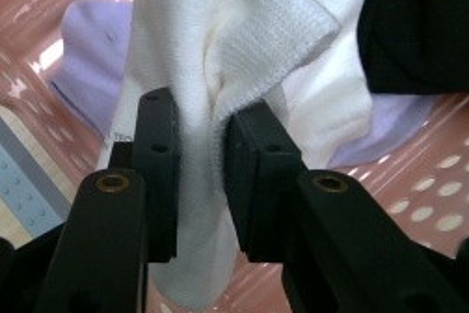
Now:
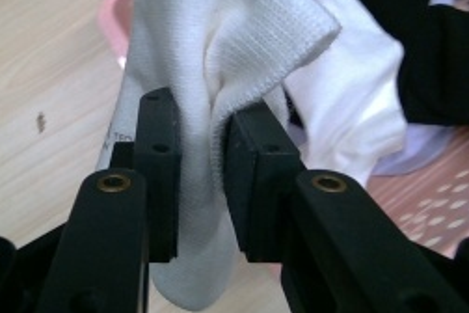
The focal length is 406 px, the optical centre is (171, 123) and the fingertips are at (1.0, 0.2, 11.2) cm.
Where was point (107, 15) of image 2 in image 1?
out of view
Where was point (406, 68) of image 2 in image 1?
[370, 12]
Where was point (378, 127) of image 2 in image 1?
[333, 107]
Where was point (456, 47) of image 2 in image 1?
out of view
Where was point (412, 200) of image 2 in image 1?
[385, 193]
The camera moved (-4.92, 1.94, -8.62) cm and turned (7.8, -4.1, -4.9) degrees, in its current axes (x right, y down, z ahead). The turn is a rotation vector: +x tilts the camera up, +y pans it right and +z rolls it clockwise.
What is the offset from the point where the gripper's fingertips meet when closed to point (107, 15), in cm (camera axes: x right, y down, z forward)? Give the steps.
In image 1: out of view, so can't triangulate
Depth ≈ 22.4 cm
Right of the camera = (x - centre x) * depth / focal length = (107 - 171) * 22.4 / 406 = -3.5 cm
Down from the camera = (y - centre y) * depth / focal length = (15 - 123) * 22.4 / 406 = -6.0 cm
From the fingertips = (right, down, depth) - fingertips = (-3.5, -6.0, 22.4) - (1.0, 0.2, 11.2) = (-4.5, -6.2, 11.2) cm
If I closed now, would that point be between the fingertips? no
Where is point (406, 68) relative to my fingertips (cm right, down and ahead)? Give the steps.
In image 1: (370, 12)
Lens distortion: small
With the camera's turn undone = (370, 12) rotated by (-7.8, 4.1, 4.9) degrees = (408, 85)
Parallax in y = 85 - 68 = 17 px
Pixels from centre = 85 - 123 = -38 px
Depth = (focal length * move down - pixels from centre * move ahead) / parallax = (406 * 1.94 - (-38) * (-8.62)) / 17 = (787.64 - 327.56) / 17 = 460.08 / 17 = 27.1 cm
Right of the camera ≈ 15.9 cm
Down from the camera ≈ -3.7 cm
From the fingertips = (right, down, depth) - fingertips = (15.9, -3.7, 27.1) - (1.0, 0.2, 11.2) = (14.9, -3.9, 15.9) cm
If I closed now, would that point be between the fingertips? no
